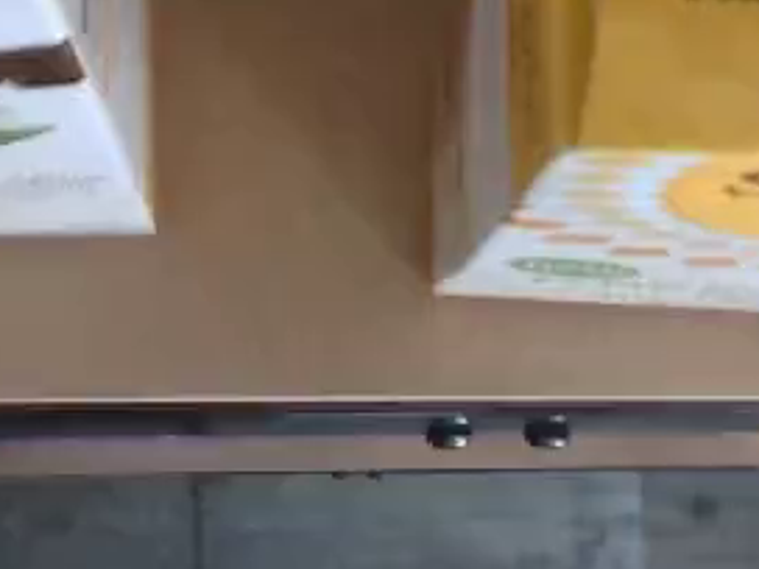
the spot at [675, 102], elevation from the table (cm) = 13.5
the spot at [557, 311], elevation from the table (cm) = 0.0
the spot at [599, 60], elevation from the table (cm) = 13.5
